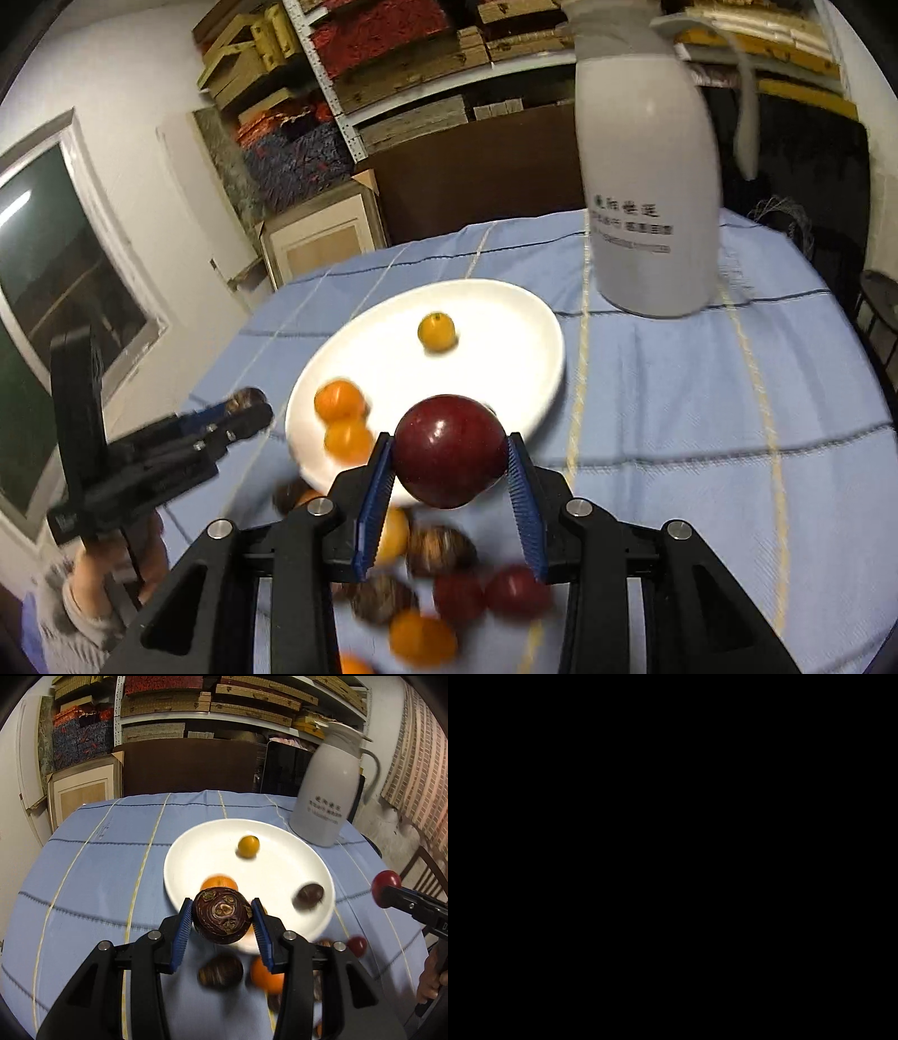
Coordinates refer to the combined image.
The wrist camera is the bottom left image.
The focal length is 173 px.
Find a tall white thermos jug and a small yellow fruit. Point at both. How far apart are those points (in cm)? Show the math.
Tall white thermos jug: pixel (326, 793), depth ≈ 29.5 cm
Small yellow fruit: pixel (248, 846), depth ≈ 27.7 cm
Gap in the image plane ≈ 21.3 cm
Depth gap = 29.5 - 27.7 = 1.8 cm
Distance = √(gap in the image plane² + depth gap²) = √(21.3² + 1.8²) = 21.4 cm
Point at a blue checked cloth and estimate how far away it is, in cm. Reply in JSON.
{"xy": [98, 871], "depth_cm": 23.8}
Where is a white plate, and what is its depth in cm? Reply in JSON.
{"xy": [195, 847], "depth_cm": 28.4}
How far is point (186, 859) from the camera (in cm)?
26.2
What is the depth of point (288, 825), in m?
0.418
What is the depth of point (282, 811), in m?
0.467
